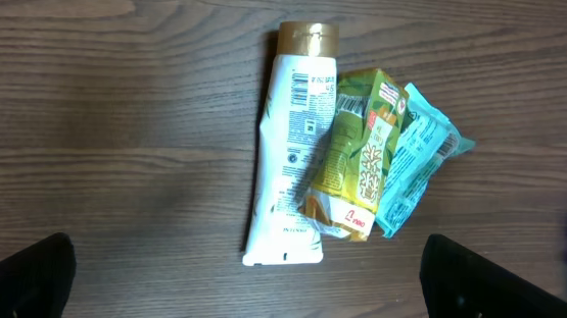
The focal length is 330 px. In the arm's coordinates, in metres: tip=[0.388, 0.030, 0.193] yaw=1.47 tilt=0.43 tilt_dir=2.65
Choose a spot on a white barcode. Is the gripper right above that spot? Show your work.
White barcode: at (300, 77)
Where the gripper would land: (201, 161)
Gap right in the picture ≈ 0.074 m
Gap up in the picture ≈ 0.070 m
Picture right, in the arm's axes = (cos(yaw), sin(yaw)) = (cos(1.47), sin(1.47)) = (0.101, 0.995)
Picture up, in the arm's axes = (-sin(yaw), cos(yaw)) = (-0.995, 0.101)
Move = gap right × picture right + gap up × picture up = 0.074 × (0.101, 0.995) + 0.070 × (-0.995, 0.101) = (-0.062, 0.081) m
Goal = tip + move = (0.388, 0.030) + (-0.062, 0.081) = (0.326, 0.111) m
Distance to move = √((-0.062)² + 0.081²) = 0.102 m
Lined up (within 0.02 m)? 0.102 ≥ 0.02, so no
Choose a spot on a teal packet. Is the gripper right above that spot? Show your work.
Teal packet: at (432, 143)
Where the gripper would land: (201, 161)
Gap right in the picture ≈ 0.202 m
Gap up in the picture ≈ 0.017 m
Picture right, in the arm's axes = (cos(yaw), sin(yaw)) = (cos(1.47), sin(1.47)) = (0.101, 0.995)
Picture up, in the arm's axes = (-sin(yaw), cos(yaw)) = (-0.995, 0.101)
Move = gap right × picture right + gap up × picture up = 0.202 × (0.101, 0.995) + 0.017 × (-0.995, 0.101) = (0.003, 0.203) m
Goal = tip + move = (0.388, 0.030) + (0.003, 0.203) = (0.391, 0.233) m
Distance to move = √(0.003² + 0.203²) = 0.203 m
Lined up (within 0.02 m)? 0.203 ≥ 0.02, so no
